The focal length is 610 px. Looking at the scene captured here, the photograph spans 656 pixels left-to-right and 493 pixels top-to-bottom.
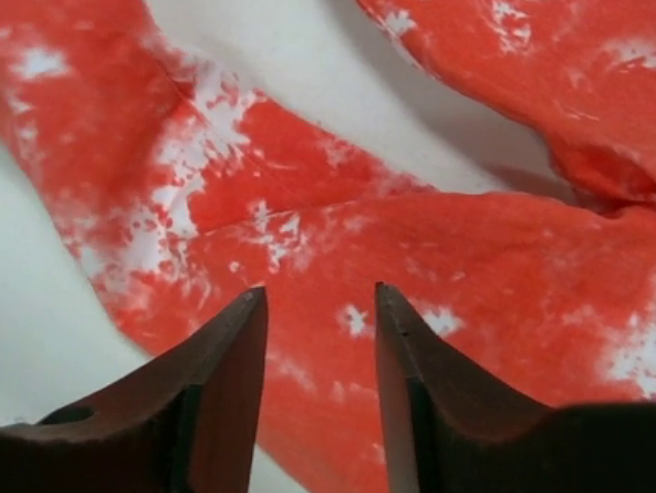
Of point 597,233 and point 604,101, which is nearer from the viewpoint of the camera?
point 597,233

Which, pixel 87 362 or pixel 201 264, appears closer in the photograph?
pixel 201 264

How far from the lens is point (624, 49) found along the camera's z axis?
322mm

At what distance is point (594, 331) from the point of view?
0.277 metres

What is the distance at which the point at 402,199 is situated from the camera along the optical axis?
276 mm

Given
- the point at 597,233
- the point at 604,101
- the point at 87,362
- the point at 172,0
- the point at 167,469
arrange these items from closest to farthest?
1. the point at 167,469
2. the point at 597,233
3. the point at 604,101
4. the point at 87,362
5. the point at 172,0

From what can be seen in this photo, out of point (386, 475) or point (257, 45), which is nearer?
point (386, 475)

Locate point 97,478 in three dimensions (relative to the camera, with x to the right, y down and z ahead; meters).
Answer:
(-0.019, 0.019, 0.050)

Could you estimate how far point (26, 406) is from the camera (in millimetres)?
368

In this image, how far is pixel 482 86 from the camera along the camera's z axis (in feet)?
0.953

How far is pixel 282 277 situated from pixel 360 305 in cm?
4.0

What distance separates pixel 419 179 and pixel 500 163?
45mm

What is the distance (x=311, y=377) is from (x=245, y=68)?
0.669 feet

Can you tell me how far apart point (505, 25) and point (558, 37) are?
31mm

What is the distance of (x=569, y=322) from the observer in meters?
0.280

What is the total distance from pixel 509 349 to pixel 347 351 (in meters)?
0.075

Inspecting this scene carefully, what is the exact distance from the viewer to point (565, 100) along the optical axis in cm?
30.0

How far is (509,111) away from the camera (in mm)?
286

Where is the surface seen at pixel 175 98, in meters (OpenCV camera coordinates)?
(-0.087, -0.084, 0.343)

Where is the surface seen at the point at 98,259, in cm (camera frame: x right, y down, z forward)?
(-12.5, 0.7, 33.1)

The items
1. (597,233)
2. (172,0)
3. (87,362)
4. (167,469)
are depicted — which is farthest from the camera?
(172,0)

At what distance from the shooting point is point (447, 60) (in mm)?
298

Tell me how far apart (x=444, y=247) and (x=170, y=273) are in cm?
14.6
